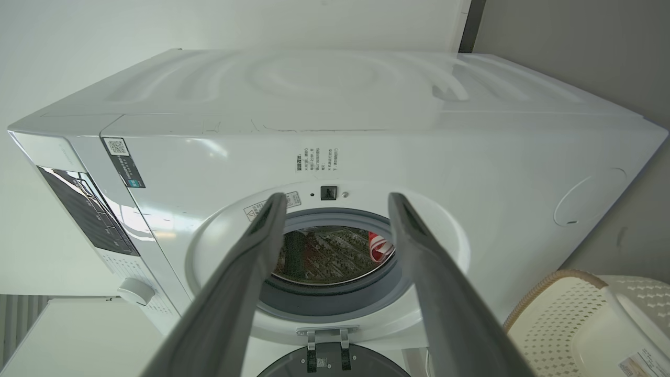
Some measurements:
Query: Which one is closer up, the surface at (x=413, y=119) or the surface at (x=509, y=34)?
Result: surface at (x=413, y=119)
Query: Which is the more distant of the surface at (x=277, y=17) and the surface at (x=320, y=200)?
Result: surface at (x=277, y=17)
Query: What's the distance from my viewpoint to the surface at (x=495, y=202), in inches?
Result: 14.2
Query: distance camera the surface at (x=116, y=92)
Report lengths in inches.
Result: 13.9
